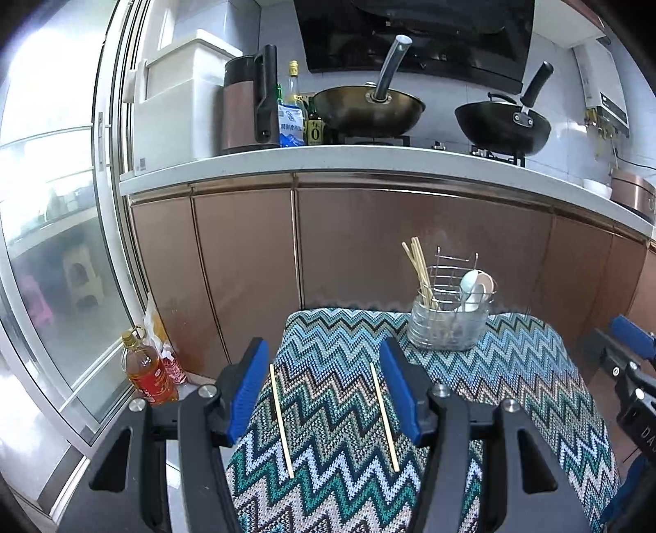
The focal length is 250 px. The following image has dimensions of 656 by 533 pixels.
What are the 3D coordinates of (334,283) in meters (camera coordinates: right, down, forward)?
(0.020, 0.015, 0.542)

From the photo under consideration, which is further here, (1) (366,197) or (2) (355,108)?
(2) (355,108)

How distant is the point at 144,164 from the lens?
498mm

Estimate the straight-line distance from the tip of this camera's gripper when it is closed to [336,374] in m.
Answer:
0.28

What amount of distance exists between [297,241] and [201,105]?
41.0 cm

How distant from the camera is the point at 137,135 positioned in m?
0.46

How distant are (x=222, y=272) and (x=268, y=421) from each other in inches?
15.58

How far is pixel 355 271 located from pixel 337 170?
207mm

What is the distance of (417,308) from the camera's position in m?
0.40

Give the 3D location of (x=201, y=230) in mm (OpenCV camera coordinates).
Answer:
(-298, -110, 549)

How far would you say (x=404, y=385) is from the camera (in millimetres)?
83

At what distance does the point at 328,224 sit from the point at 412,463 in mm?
430

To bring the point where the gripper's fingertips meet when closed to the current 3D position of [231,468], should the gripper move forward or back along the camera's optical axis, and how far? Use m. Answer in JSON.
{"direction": "forward", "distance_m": 0.094}

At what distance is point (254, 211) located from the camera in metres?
0.50

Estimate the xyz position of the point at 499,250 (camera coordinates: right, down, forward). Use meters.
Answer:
(0.367, -0.054, 0.433)

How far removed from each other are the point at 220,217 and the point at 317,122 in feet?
1.85

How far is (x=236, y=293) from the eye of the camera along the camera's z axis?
608mm

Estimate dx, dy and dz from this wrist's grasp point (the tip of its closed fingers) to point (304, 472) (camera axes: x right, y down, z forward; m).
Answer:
(-0.024, 0.199, 0.101)

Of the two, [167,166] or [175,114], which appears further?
[167,166]

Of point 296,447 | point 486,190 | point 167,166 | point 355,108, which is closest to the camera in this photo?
point 296,447

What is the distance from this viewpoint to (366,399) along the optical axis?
33.3 centimetres

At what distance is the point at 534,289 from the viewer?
17.65 inches

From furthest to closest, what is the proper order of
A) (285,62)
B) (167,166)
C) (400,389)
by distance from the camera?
(285,62) → (167,166) → (400,389)

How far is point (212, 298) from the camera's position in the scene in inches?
24.95

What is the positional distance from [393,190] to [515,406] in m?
0.43

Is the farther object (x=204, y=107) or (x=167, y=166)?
(x=167, y=166)

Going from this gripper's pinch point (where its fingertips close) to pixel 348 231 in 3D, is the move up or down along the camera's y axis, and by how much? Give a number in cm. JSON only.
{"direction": "up", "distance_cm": 12.1}
